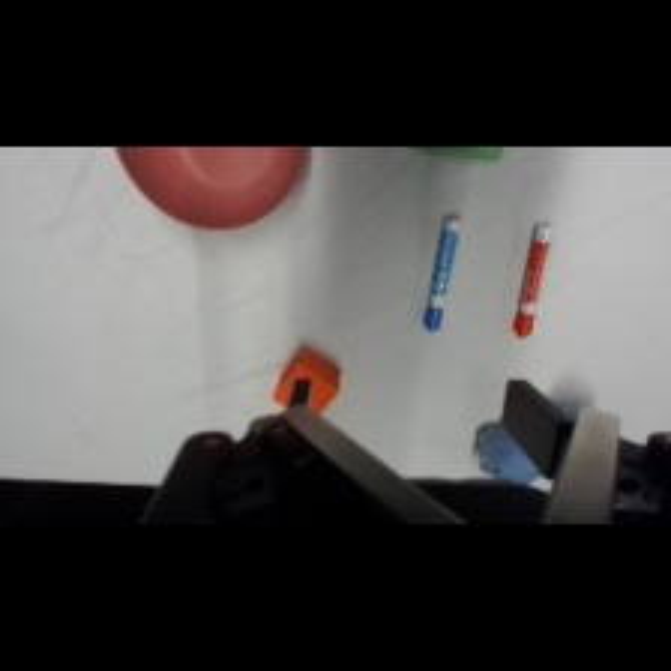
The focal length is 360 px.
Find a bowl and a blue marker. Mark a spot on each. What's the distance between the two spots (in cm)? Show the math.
Bowl: pixel (214, 184), depth ≈ 37.1 cm
Blue marker: pixel (441, 271), depth ≈ 38.9 cm
Offset across the image ≈ 25.3 cm
Depth offset = 38.9 − 37.1 = 1.8 cm
Total distance = √(offset across the image² + depth offset²) = √(25.3² + 1.8²) = 25.4 cm
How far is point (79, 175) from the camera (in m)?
0.381
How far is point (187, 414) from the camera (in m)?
0.473
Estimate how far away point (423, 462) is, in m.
0.491
